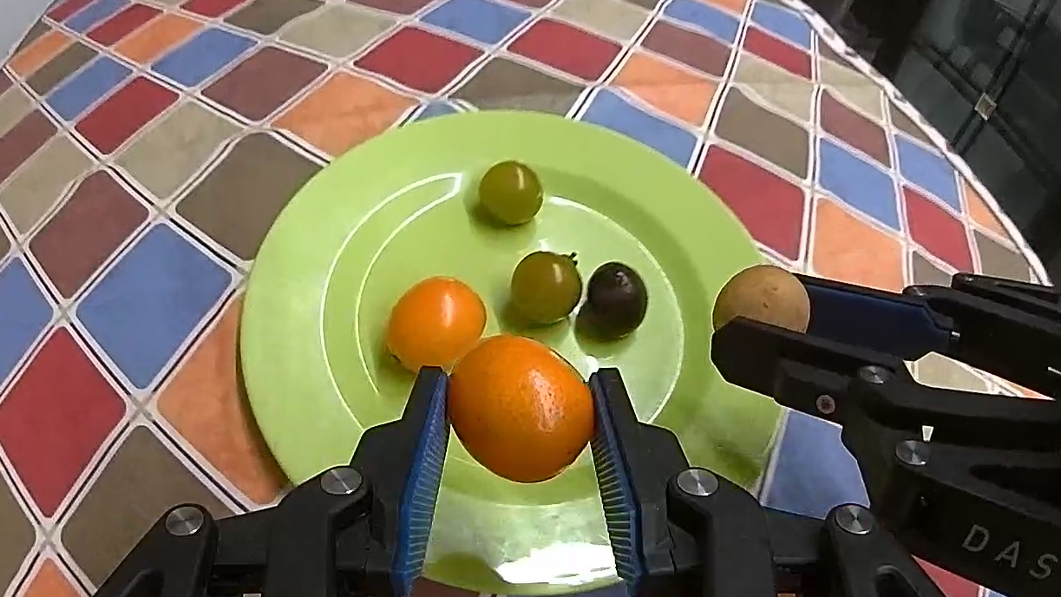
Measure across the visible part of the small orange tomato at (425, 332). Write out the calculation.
Physical span ≈ 3.6 cm
Edges: (396, 359), (472, 289)
Span in the image = √((472 - 396)² + (359 - 289)²) = 103 px
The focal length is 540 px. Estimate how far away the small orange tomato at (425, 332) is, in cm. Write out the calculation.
Depth = focal length · physical span / span in the image = 540 · 3.6 / 103 = 18.9 cm
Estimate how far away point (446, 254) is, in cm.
22.6
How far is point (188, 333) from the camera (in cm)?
19.1
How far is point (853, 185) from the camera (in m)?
0.303
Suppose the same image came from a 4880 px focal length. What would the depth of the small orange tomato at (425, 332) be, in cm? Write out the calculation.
Depth = focal length · physical span / span in the image = 4880 · 3.6 / 103 = 170.6 cm
